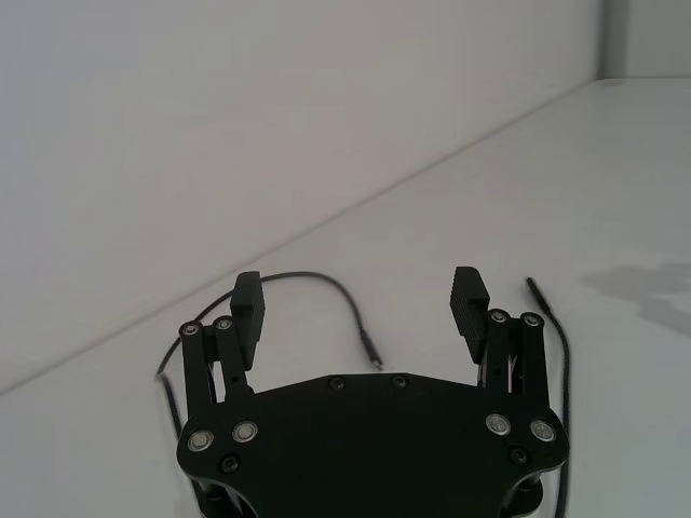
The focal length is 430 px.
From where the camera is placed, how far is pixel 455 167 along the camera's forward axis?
0.612 meters

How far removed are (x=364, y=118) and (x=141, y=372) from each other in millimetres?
387

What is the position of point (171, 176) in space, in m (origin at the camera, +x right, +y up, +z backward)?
(-0.172, 0.084, -0.421)

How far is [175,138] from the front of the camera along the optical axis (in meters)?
0.410

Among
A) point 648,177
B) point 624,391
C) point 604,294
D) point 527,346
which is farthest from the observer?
point 648,177

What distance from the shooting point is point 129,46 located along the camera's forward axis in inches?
14.36

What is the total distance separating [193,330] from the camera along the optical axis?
14.5 cm

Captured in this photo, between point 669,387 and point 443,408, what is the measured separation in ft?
0.730

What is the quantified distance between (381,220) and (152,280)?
27.5 centimetres

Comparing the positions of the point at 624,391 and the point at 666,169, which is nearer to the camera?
the point at 624,391

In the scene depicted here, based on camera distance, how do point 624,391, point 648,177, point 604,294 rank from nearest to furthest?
point 624,391 → point 604,294 → point 648,177

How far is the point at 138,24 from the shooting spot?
1.203ft

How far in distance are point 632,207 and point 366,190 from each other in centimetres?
30.8

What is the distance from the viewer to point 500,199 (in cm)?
49.6

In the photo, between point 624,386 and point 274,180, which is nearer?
point 624,386

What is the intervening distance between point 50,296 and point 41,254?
4.5 cm

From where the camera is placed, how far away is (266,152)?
1.553 ft

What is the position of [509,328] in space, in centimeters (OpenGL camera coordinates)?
(5.5, -2.3, -14.2)

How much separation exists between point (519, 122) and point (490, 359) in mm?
665

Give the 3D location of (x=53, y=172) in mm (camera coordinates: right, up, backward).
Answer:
(-251, 76, -363)

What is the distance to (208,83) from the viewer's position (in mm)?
412

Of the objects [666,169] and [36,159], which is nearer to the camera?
[36,159]

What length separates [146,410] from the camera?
0.370m
